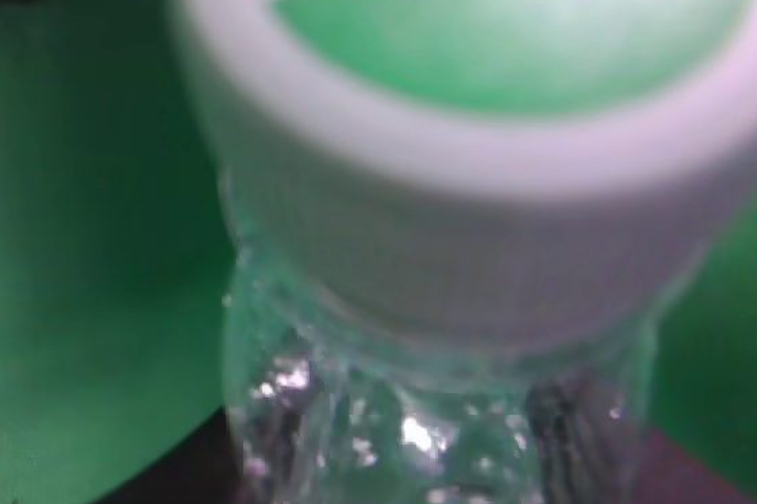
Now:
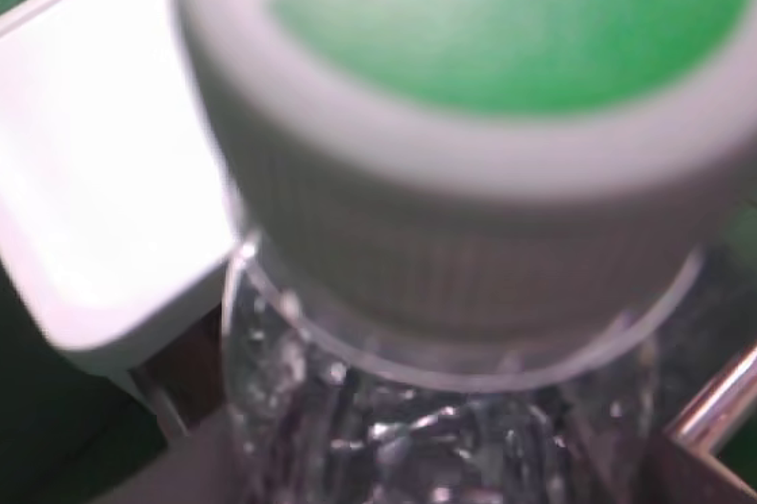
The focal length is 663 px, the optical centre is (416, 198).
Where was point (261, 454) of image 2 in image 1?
on the gripper
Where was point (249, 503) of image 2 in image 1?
on the gripper
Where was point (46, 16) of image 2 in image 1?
out of view
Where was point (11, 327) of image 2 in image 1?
out of view
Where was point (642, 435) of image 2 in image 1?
on the gripper
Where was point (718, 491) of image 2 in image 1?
on the gripper
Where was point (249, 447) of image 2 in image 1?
on the gripper
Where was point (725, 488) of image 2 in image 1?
on the gripper
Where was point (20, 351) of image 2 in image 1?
out of view
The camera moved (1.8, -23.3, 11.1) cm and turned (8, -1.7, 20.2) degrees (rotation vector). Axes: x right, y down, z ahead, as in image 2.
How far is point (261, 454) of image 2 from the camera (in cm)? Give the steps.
Match in image 1: it moves with the camera, so can't triangulate
Estimated depth ≈ 7.7 cm
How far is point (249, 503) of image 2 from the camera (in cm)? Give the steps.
Match in image 1: it moves with the camera, so can't triangulate
Estimated depth ≈ 6.8 cm
